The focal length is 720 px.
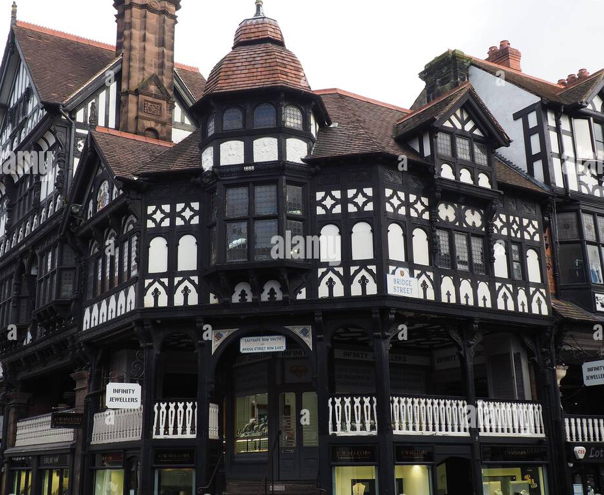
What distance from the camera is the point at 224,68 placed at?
1788 cm

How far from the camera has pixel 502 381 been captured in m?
18.7

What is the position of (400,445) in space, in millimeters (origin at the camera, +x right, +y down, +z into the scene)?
(2134, 4289, 15369)

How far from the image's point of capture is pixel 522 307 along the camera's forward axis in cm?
1800

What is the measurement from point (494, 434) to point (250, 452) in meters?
6.06

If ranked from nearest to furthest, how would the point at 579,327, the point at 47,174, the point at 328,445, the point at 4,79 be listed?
the point at 328,445
the point at 579,327
the point at 47,174
the point at 4,79

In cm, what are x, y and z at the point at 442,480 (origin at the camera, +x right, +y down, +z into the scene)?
(342, 564, 1717)

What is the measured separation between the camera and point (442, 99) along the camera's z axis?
18697 mm

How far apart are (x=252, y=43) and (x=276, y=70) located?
1.34m

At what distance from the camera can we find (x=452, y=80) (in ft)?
76.2

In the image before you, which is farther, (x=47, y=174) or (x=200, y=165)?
(x=47, y=174)

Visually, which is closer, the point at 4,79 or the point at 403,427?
the point at 403,427

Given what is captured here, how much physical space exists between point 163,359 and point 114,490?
12.2ft

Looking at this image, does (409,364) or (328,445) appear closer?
(328,445)

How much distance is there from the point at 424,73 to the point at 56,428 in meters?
16.3

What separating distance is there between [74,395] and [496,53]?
18370mm

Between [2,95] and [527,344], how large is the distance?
22.7 meters

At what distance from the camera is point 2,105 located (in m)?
29.7

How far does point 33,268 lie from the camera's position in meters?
24.7

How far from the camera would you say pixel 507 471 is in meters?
16.9

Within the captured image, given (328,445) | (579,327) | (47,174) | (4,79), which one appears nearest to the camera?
(328,445)

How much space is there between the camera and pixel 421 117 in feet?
60.1

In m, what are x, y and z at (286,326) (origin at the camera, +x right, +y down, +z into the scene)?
(-0.35, 1.80, 16.25)
